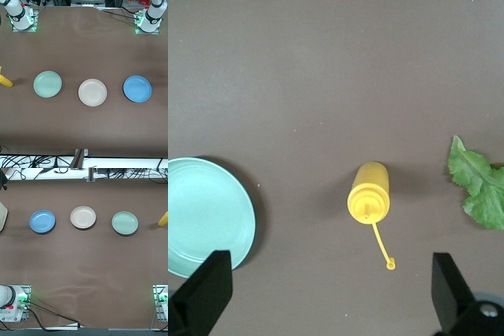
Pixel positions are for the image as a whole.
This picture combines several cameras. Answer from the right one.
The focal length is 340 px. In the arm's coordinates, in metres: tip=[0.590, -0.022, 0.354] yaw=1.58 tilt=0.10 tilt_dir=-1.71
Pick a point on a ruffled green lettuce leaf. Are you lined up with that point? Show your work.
Ruffled green lettuce leaf: pixel (501, 187)
Spot straight below the gripper: (371, 151)
Offset right in the image ≈ 0.192 m
Offset up in the image ≈ -0.054 m
Image right, in the arm's axes = (cos(yaw), sin(yaw)) = (cos(1.58), sin(1.58)) = (-0.009, 1.000)
Image up, in the arm's axes = (-sin(yaw), cos(yaw)) = (-1.000, -0.009)
Move = offset right × image right + offset up × image up = 0.192 × (-0.009, 1.000) + (-0.054) × (-1.000, -0.009) = (0.052, 0.192) m
Target = tip + move = (0.590, -0.022) + (0.052, 0.192) = (0.642, 0.170) m
Length of the move = √(0.052² + 0.192²) = 0.199 m
Lined up (within 0.02 m)? 0.199 ≥ 0.02, so no
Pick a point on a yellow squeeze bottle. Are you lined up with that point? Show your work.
Yellow squeeze bottle: pixel (369, 192)
Spot straight below the gripper: (371, 151)
Offset right in the image ≈ 0.005 m
Offset up in the image ≈ -0.024 m
Image right, in the arm's axes = (cos(yaw), sin(yaw)) = (cos(1.58), sin(1.58)) = (-0.009, 1.000)
Image up, in the arm's axes = (-sin(yaw), cos(yaw)) = (-1.000, -0.009)
Move = offset right × image right + offset up × image up = 0.005 × (-0.009, 1.000) + (-0.024) × (-1.000, -0.009) = (0.024, 0.005) m
Target = tip + move = (0.590, -0.022) + (0.024, 0.005) = (0.614, -0.017) m
Length of the move = √(0.024² + 0.005²) = 0.025 m
Lined up (within 0.02 m)? 0.025 ≥ 0.02, so no
